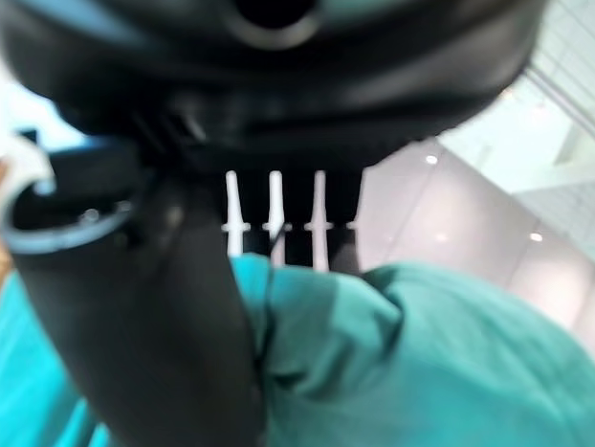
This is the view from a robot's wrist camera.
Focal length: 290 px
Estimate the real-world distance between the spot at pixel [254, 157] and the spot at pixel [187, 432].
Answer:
7.2 centimetres
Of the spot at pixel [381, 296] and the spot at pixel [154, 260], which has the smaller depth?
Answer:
the spot at pixel [154, 260]
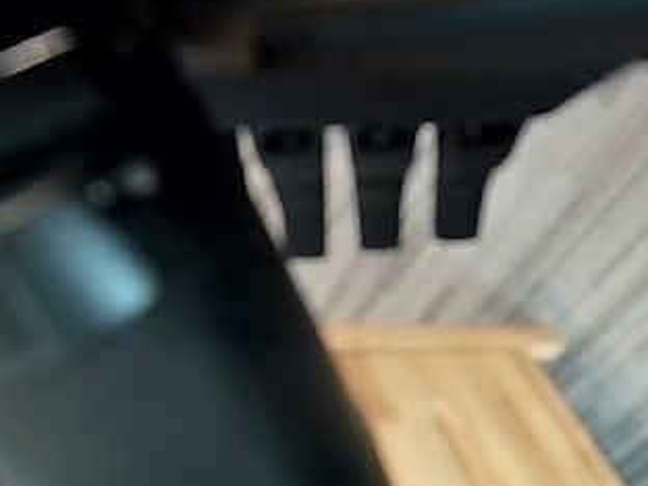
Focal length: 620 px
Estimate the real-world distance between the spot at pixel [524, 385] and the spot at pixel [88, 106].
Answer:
65.7 centimetres
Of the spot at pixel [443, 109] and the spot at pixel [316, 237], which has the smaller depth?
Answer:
the spot at pixel [443, 109]
